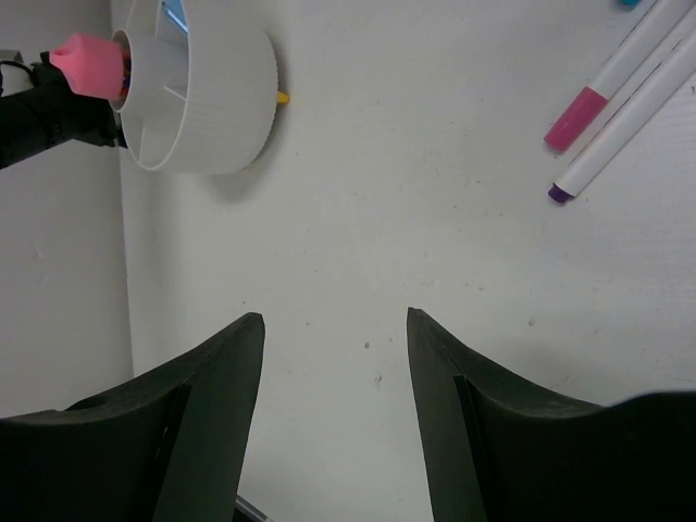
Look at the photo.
pixel (x=19, y=327) depth beyond pixel (x=163, y=145) (m)	0.256
estimated 3D distance, pixel (x=163, y=145) to the cup @ (x=212, y=103) (m)	0.084
Distance (pixel (x=447, y=442), pixel (x=170, y=308)) (m)	0.561
lens-to-pixel (x=628, y=176) distance (m)	0.202
